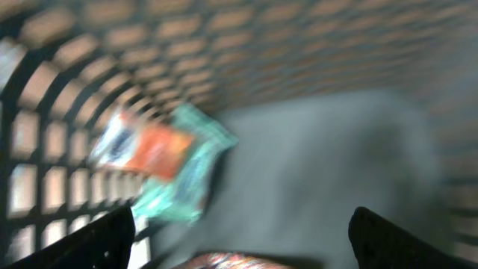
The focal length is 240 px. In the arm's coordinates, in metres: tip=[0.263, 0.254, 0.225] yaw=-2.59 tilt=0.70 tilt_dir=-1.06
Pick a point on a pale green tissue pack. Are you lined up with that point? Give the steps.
Pale green tissue pack: pixel (169, 202)
Spot straight below the gripper: (233, 203)
Error right in the picture ≈ -0.065 m
Error up in the picture ≈ 0.003 m
Picture right, in the arm's axes = (cos(yaw), sin(yaw)) = (cos(-2.59), sin(-2.59)) = (-0.852, -0.524)
Picture up, in the arm's axes = (-sin(yaw), cos(yaw)) = (0.524, -0.852)
Move = error right × picture right + error up × picture up = -0.065 × (-0.852, -0.524) + 0.003 × (0.524, -0.852) = (0.057, 0.032) m
New position = tip + move = (0.263, 0.254) + (0.057, 0.032) = (0.320, 0.286) m
Length of the move = √(0.057² + 0.032²) = 0.065 m
Lined up (within 0.02 m)? 0.065 ≥ 0.02, so no
